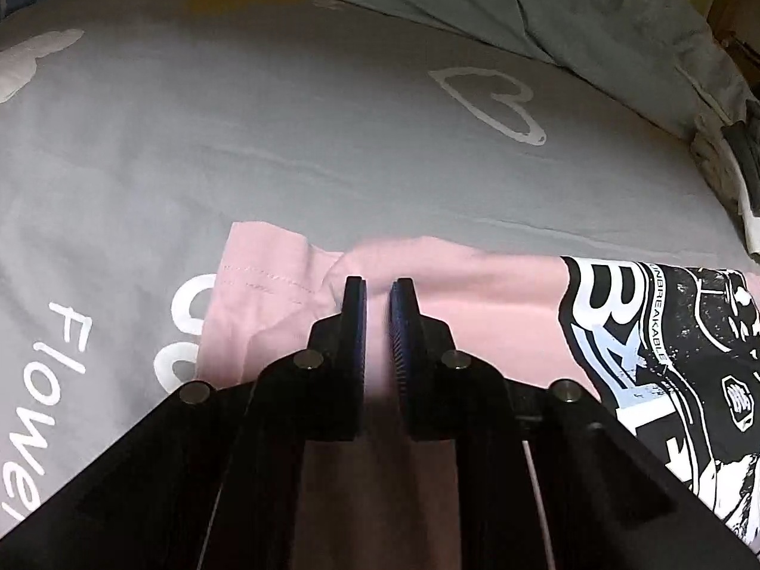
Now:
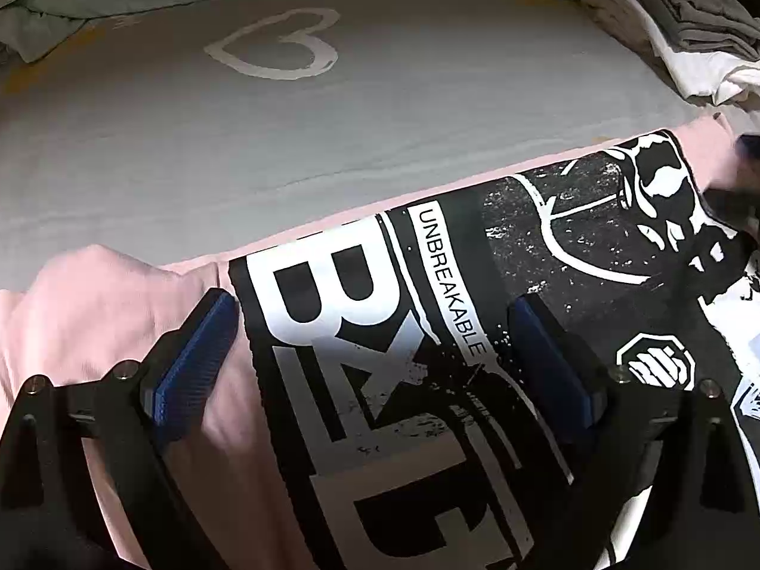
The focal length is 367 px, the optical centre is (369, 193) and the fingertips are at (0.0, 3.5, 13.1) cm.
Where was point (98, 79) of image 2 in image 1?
[328, 49]
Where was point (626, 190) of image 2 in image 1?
[727, 291]
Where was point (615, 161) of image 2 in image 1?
[720, 274]
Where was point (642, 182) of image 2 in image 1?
[733, 291]
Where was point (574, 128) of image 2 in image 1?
[688, 251]
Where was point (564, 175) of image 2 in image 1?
[699, 273]
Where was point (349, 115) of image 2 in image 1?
[571, 190]
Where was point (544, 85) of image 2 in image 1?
[676, 213]
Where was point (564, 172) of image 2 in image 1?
[698, 272]
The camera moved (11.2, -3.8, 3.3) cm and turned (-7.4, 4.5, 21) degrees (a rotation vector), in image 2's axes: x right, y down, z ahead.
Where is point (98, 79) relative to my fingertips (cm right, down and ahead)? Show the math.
Same point in image 1: (328, 49)
Lens distortion: too large to triangulate
Estimated depth ≈ 22.0 cm
Right of the camera ≈ -21.3 cm
Down from the camera ≈ -9.0 cm
From the fingertips = (right, down, depth) − fingertips = (-21.3, -9.0, 22.0) − (0.0, 3.5, 13.1) = (-21.3, -12.5, 8.9) cm
Would the fingertips close on that exact spot? no
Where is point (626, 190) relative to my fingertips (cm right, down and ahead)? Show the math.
Same point in image 1: (727, 291)
Lens distortion: too large to triangulate
Estimated depth ≈ 13.6 cm
Right of the camera ≈ 11.6 cm
Down from the camera ≈ -0.2 cm
From the fingertips = (right, down, depth) − fingertips = (11.6, -0.2, 13.6) − (0.0, 3.5, 13.1) = (11.6, -3.7, 0.5) cm
Would the fingertips close on that exact spot? no
